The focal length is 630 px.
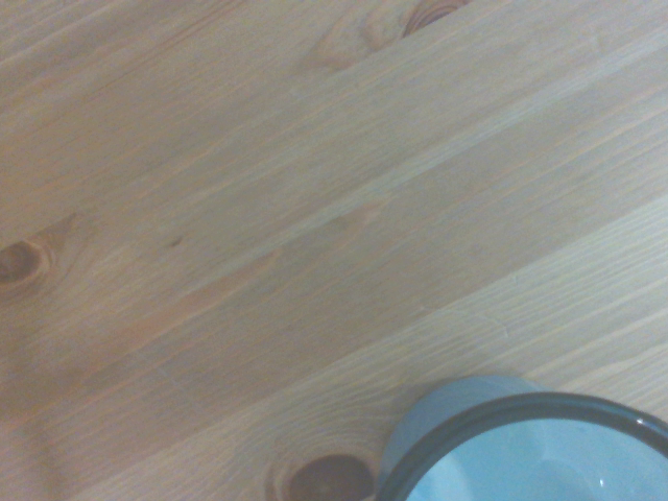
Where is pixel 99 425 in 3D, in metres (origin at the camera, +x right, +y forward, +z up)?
(-0.083, 0.229, -0.060)

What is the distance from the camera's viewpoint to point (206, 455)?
226 millimetres

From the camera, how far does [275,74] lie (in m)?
0.232

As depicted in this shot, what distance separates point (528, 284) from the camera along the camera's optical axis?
22.2cm

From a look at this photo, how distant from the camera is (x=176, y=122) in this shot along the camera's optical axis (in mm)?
234

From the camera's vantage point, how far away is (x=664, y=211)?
0.722 feet

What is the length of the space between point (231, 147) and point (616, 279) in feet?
0.472

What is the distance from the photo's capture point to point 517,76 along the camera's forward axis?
0.226m

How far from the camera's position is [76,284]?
0.763 feet

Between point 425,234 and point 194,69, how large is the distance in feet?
0.342

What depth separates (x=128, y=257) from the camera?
0.761 feet

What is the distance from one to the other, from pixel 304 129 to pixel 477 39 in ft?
0.229

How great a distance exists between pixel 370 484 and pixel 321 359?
4.6 cm

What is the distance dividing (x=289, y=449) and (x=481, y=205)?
11.0 centimetres

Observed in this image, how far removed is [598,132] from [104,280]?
184 mm

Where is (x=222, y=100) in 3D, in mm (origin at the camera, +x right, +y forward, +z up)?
(-40, 233, 58)

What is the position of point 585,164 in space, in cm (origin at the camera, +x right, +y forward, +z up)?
(8.9, 22.3, 3.3)

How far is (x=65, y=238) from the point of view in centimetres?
23.4
